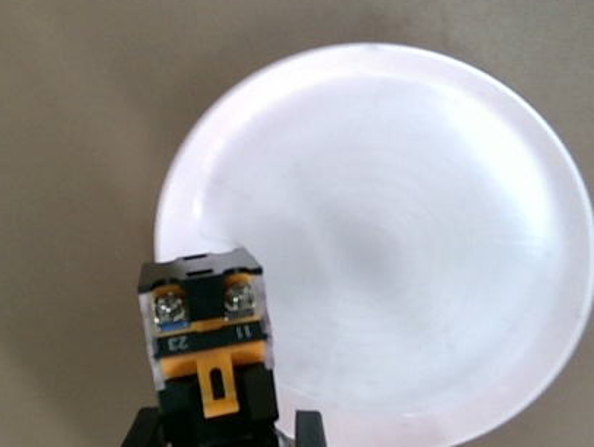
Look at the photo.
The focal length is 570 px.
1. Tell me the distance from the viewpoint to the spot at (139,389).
That's 0.300 m.
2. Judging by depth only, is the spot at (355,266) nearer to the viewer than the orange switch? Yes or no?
no
